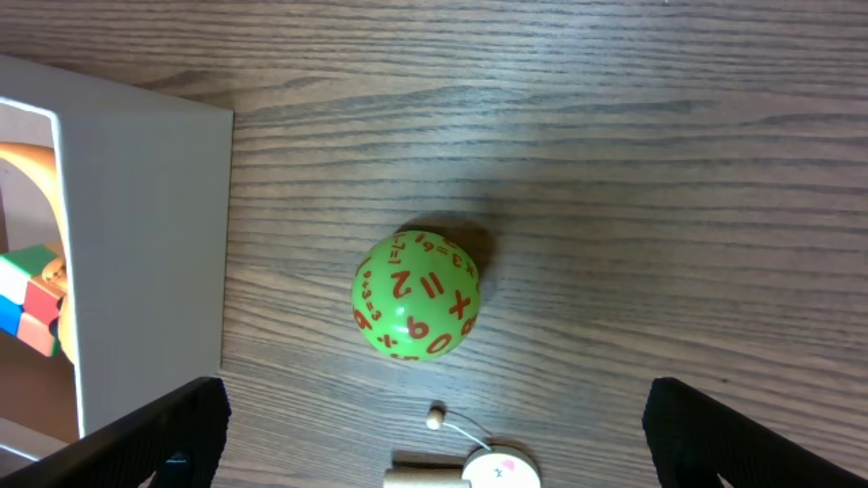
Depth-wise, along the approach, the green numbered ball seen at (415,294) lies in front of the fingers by 0.096m.
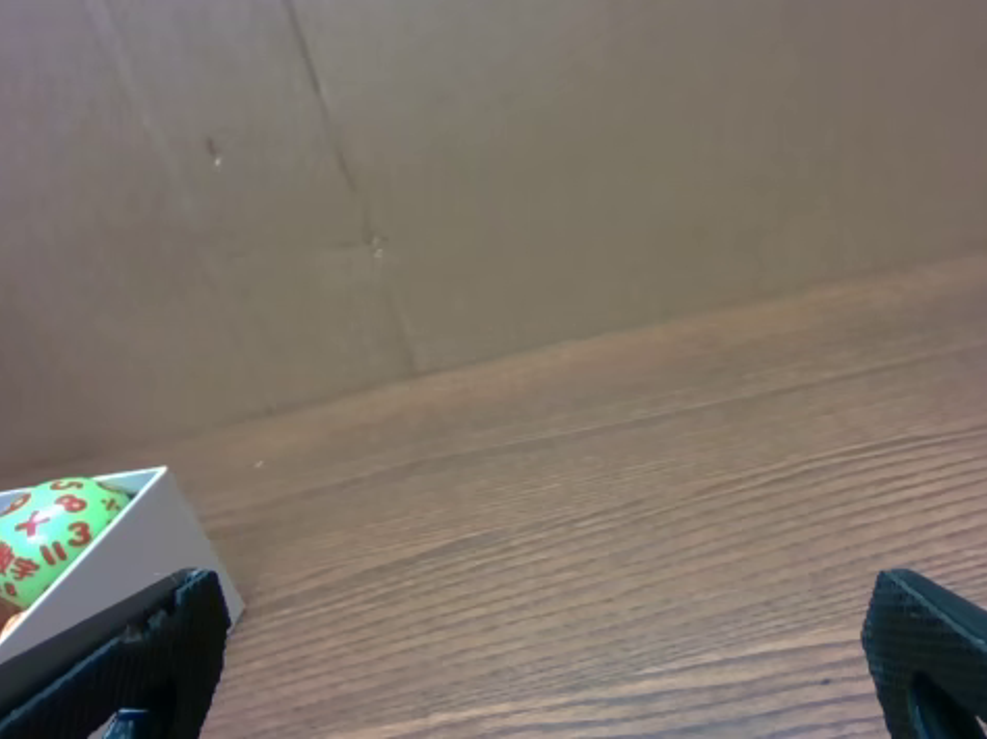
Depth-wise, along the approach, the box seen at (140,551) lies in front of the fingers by 0.188m.
